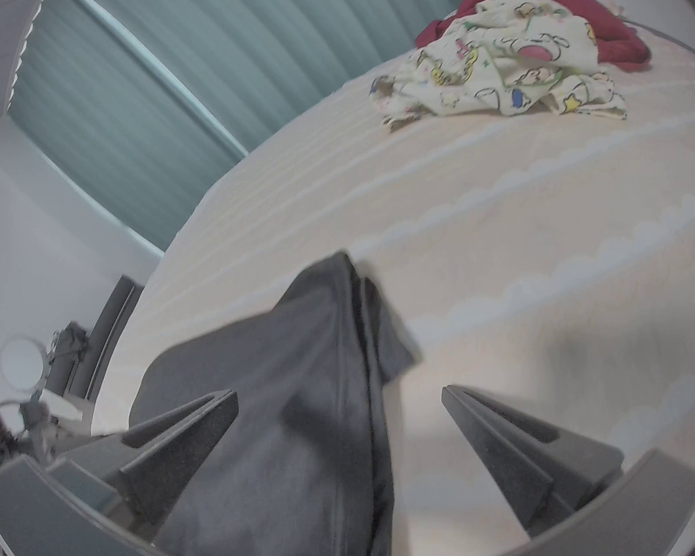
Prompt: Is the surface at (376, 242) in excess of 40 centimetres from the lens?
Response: no

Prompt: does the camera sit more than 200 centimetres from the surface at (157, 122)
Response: no

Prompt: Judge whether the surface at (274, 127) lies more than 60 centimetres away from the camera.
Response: yes

